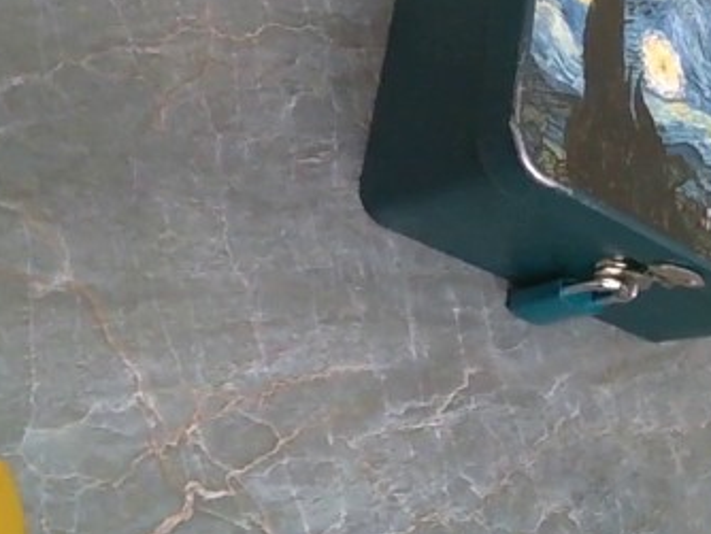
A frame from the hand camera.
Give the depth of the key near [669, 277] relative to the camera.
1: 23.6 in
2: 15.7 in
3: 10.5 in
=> 3
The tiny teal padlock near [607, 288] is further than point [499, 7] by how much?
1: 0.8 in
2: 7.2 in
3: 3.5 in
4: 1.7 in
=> 4
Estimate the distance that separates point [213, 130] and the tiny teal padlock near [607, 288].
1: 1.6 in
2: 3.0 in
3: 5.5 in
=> 3
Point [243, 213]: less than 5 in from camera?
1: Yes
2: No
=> 2
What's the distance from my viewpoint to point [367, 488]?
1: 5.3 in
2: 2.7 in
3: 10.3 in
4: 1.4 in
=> 3
